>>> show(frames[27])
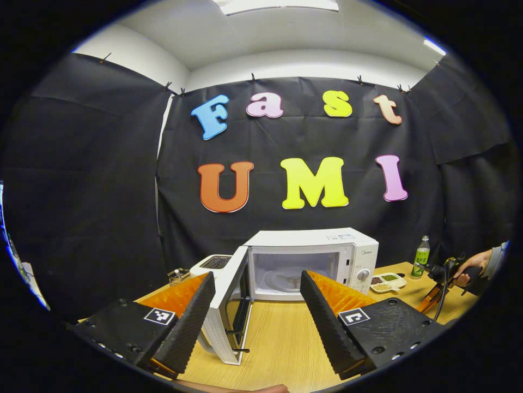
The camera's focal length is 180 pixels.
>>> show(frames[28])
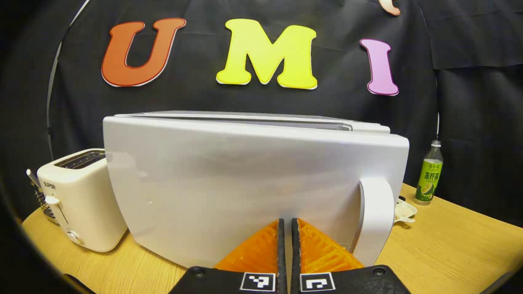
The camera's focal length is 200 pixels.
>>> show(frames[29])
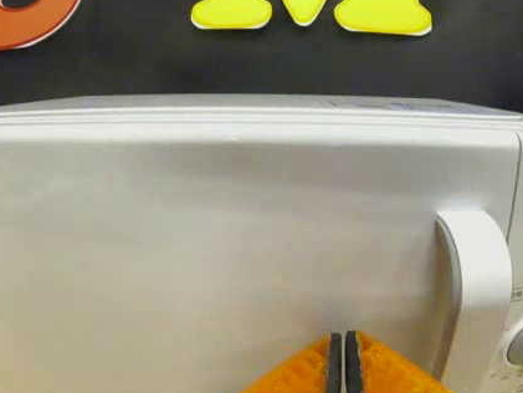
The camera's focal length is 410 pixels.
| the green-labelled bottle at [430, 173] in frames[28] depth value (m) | 0.39 |
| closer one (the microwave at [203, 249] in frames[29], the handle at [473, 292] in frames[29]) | handle |
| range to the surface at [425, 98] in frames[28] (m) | 0.71 |
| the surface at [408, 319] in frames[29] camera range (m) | 0.15 |
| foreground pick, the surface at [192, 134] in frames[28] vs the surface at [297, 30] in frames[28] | surface at [192, 134] in frames[28] |
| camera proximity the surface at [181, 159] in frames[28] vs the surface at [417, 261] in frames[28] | surface at [181, 159] in frames[28] |
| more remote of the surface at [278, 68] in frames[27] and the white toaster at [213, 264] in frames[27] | surface at [278, 68] in frames[27] |
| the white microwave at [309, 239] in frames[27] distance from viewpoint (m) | 0.52 |
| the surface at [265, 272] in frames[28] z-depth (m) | 0.08 |
